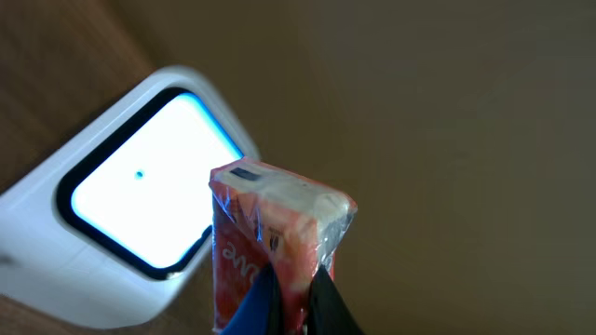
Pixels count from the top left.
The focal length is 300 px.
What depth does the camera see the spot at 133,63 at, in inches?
9.2in
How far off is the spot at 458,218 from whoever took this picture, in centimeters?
26.4cm
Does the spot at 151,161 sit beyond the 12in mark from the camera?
No
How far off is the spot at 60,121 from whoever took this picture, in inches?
7.2in
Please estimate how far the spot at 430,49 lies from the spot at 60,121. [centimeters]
22.8cm
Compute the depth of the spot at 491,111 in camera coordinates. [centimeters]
19.1cm
